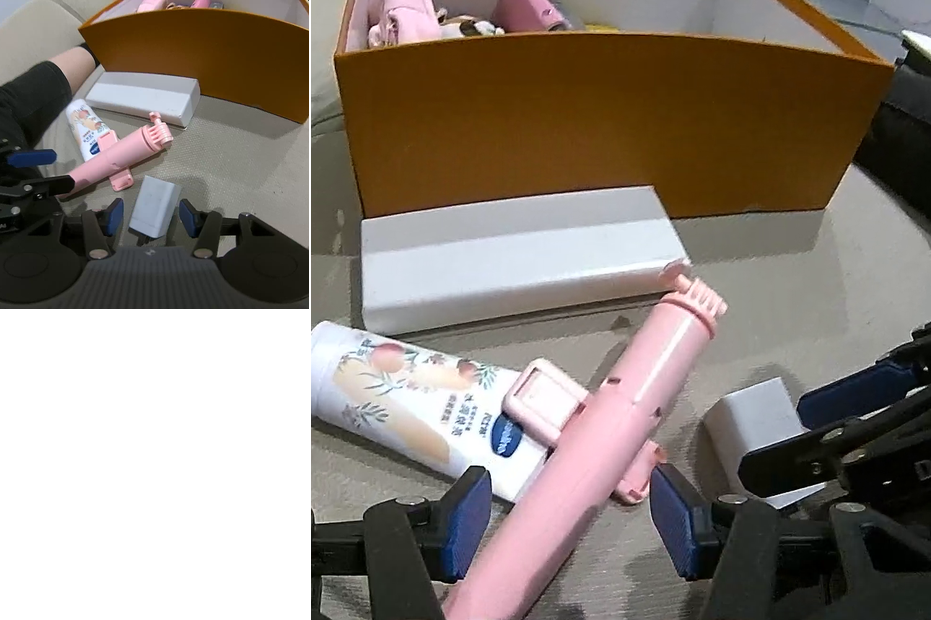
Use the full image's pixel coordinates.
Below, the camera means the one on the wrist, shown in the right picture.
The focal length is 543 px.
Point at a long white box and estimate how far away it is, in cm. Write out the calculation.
Pixel: (512, 257)
Opposite edges: (362, 280), (676, 232)
Span in pixels = sqrt((676 - 362)**2 + (280 - 232)**2) = 318 px
Real span ~ 15.2 cm
Depth = focal length * real span / span in pixels = 543 * 15.2 / 318 = 26.0 cm
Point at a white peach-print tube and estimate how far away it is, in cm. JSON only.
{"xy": [382, 393], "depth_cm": 20.7}
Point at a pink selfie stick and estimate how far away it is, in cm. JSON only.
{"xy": [604, 388], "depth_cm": 21.2}
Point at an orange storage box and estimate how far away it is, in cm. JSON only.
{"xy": [604, 113], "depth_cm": 23.4}
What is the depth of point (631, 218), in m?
0.26
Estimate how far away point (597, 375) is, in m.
0.25
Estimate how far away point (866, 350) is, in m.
0.27
